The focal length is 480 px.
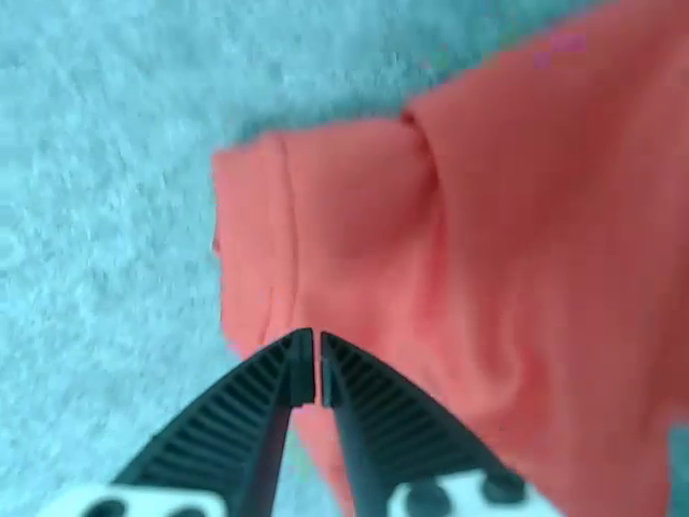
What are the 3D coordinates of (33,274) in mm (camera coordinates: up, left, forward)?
(-6, 135, 213)

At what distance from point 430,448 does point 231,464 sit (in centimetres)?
3.5

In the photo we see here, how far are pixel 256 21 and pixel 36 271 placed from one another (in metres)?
0.14

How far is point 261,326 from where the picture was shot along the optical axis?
0.18 metres

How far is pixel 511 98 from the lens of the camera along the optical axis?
0.524 feet

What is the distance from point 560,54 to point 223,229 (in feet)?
0.45

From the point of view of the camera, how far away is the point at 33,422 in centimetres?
22.3

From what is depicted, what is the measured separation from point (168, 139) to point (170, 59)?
31 millimetres

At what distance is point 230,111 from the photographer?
0.19 meters

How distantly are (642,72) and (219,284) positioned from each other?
0.17 meters

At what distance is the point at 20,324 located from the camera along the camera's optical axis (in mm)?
217

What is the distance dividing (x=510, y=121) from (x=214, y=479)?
13.7cm

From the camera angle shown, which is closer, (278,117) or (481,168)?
(481,168)

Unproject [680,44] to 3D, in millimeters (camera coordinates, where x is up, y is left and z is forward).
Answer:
(71, -112, 160)

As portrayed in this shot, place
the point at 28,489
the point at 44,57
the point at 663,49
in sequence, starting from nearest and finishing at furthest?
the point at 663,49 < the point at 44,57 < the point at 28,489

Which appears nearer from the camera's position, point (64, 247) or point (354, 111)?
point (354, 111)

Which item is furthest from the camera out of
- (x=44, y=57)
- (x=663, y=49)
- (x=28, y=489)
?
(x=28, y=489)

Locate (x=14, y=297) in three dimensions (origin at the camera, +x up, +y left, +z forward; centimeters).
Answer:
(-1.7, 14.6, 21.6)

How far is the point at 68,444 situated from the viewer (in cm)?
22.1

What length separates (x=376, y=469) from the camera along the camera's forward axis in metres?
0.08

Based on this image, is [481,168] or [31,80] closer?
[481,168]

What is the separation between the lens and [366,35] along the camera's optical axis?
181 millimetres

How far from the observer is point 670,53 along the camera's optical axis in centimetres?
15.8
